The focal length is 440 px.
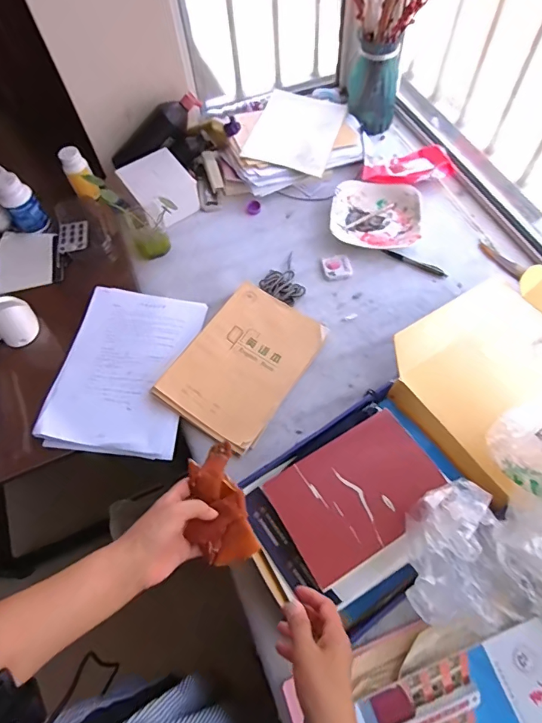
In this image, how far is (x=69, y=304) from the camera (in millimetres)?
842

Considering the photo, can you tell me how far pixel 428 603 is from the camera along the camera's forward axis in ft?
1.593

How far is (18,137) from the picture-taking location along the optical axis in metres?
1.303

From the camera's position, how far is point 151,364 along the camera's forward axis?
730 mm

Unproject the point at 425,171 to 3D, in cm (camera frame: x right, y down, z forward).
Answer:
(31.7, -39.1, 89.2)

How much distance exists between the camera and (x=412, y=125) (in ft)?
3.363

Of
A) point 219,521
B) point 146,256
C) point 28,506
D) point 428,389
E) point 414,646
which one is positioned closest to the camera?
point 219,521

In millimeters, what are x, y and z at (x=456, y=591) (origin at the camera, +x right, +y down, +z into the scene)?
(217, 267, 515)

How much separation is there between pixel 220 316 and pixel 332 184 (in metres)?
0.386

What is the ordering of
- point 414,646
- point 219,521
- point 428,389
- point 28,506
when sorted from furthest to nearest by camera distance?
1. point 28,506
2. point 428,389
3. point 414,646
4. point 219,521

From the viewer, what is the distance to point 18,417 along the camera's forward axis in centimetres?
77.4

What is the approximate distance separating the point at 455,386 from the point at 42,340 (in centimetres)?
71.4

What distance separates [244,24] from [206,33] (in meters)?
0.099

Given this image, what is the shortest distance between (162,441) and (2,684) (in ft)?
1.220

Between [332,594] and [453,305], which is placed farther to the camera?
[453,305]

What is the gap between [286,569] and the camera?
1.878 ft

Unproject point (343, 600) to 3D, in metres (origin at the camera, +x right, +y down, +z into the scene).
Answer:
(0.087, 0.288, 0.535)

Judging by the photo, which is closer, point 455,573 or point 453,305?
point 455,573

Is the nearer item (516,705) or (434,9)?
(516,705)

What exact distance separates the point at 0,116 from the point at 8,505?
1.111 metres

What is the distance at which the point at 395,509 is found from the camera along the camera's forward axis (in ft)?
1.837

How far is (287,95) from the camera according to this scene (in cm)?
101.1

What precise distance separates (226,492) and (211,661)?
118.4cm
